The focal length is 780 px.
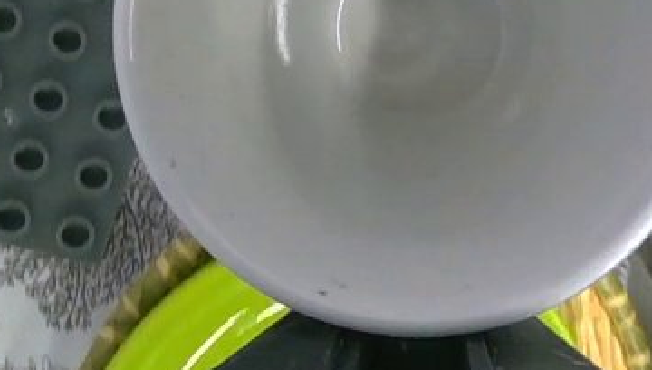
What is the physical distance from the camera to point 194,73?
3.74 inches

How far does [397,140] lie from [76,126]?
115mm

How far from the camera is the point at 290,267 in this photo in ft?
0.303

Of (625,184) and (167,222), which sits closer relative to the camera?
(625,184)

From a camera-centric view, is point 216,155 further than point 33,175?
No

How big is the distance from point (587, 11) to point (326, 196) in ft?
0.150

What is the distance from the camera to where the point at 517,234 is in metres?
0.101

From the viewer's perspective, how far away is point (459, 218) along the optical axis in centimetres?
10.9

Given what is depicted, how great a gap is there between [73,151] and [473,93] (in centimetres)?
12.2

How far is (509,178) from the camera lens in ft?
0.369

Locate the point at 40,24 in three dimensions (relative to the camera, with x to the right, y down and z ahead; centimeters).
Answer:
(-7.3, -4.2, 21.0)

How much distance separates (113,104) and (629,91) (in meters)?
0.148

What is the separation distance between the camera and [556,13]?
0.374 ft

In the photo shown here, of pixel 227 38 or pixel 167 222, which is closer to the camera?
pixel 227 38

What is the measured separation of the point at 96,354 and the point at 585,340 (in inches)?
5.49

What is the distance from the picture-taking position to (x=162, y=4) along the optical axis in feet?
0.290

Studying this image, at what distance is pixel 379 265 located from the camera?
0.098 meters

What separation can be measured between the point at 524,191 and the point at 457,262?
1.7 cm

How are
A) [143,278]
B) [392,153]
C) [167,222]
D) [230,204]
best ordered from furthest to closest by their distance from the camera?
[167,222], [143,278], [392,153], [230,204]

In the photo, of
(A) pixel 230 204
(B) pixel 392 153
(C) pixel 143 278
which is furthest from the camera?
(C) pixel 143 278

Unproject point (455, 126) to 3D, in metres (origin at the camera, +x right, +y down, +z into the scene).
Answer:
(0.022, -0.010, 0.130)

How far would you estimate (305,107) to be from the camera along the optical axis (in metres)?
0.119

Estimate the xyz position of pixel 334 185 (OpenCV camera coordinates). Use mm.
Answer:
(2, 0, 112)
